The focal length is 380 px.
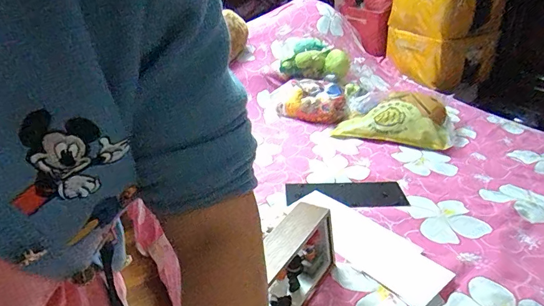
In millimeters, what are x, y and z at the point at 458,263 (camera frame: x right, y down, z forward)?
(441, 261, 905)

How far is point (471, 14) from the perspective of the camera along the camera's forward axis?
1.819 meters

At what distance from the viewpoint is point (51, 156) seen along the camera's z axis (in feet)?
0.719

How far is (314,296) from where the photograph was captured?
2.750 feet

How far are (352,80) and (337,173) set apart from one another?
673 mm

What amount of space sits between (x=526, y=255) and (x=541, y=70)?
1617 millimetres

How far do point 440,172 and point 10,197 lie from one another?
1277 millimetres

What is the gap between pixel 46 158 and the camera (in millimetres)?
219

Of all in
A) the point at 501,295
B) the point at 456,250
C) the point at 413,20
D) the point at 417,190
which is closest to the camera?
the point at 501,295

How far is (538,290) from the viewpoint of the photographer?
0.845 metres

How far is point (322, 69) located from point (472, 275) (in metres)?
1.160

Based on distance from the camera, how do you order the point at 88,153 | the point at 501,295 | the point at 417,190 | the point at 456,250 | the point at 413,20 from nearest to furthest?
the point at 88,153, the point at 501,295, the point at 456,250, the point at 417,190, the point at 413,20

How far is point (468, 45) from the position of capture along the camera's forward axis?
6.229ft

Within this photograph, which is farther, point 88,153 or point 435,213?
point 435,213

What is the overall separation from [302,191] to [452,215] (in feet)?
1.422

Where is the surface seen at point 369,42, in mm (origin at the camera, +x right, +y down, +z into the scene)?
(571, -652, 2257)

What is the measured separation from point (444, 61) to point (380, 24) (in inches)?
18.08

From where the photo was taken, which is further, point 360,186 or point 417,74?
point 417,74

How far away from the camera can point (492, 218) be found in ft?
3.403

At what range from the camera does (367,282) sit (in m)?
0.870

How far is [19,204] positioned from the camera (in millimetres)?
216

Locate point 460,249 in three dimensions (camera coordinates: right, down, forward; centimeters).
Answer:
(46.4, 23.8, 94.6)
